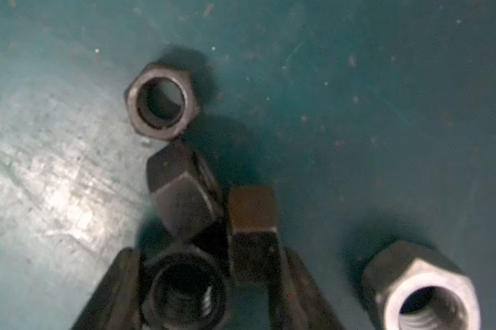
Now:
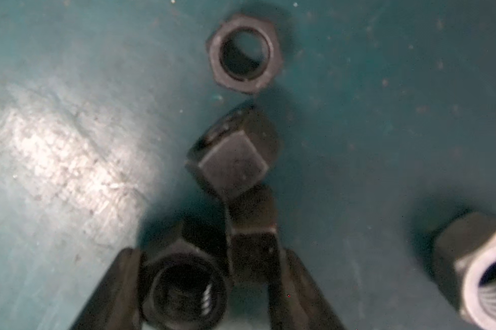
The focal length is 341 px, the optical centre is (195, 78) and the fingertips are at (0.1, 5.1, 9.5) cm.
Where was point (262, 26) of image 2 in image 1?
[176, 76]
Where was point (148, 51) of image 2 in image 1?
[75, 99]
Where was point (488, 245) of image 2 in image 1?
[405, 276]
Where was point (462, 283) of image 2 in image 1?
[384, 314]
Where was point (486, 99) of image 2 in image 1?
[402, 129]
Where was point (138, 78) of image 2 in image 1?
[66, 126]
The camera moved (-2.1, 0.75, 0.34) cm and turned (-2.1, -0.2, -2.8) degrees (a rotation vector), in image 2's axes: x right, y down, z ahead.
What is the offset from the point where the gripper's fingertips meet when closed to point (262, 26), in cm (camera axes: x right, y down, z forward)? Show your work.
Match in image 1: (176, 76)
Lens distortion: small
Corrected for the turn = (176, 76) rotated by (2.1, 0.2, 2.8) degrees = (178, 63)
Parallax in x = 178 − 262 = -84 px
Pixels from centre = 178 − 195 = -17 px
Depth = (focal length × move right − pixels from centre × move ahead) ÷ parallax = (341 × (-2.1) − (-17) × 0.34) ÷ (-84) = (-716.1 − (-5.78)) ÷ (-84) = -710.32 ÷ (-84) = 8.5 cm
Right of the camera = (x − centre x) × depth ÷ focal length = (262 − 195) × 8.5 ÷ 341 = 1.7 cm
Down from the camera = (y − centre y) × depth ÷ focal length = (26 − 78) × 8.5 ÷ 341 = -1.3 cm
Offset = (right, down, depth) − fingertips = (1.7, -1.3, 8.5) − (0.1, 5.1, 9.5) = (1.6, -6.4, -1.0) cm
Would the fingertips close on that exact spot? no
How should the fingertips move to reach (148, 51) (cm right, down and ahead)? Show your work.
Match in image 1: (75, 99)
Lens distortion: small
Corrected for the turn = (75, 99) rotated by (2.1, 0.2, 2.8) degrees = (76, 81)
Parallax in x = 76 − 148 = -72 px
Pixels from centre = 76 − 195 = -119 px
Depth = (focal length × move right − pixels from centre × move ahead) ÷ parallax = (341 × (-2.1) − (-119) × 0.34) ÷ (-72) = (-716.1 − (-40.46)) ÷ (-72) = -675.64 ÷ (-72) = 9.4 cm
Right of the camera = (x − centre x) × depth ÷ focal length = (148 − 195) × 9.4 ÷ 341 = -1.3 cm
Down from the camera = (y − centre y) × depth ÷ focal length = (51 − 78) × 9.4 ÷ 341 = -0.7 cm
Offset = (right, down, depth) − fingertips = (-1.3, -0.7, 9.4) − (0.1, 5.1, 9.5) = (-1.4, -5.8, -0.1) cm
Would the fingertips close on that exact spot? no
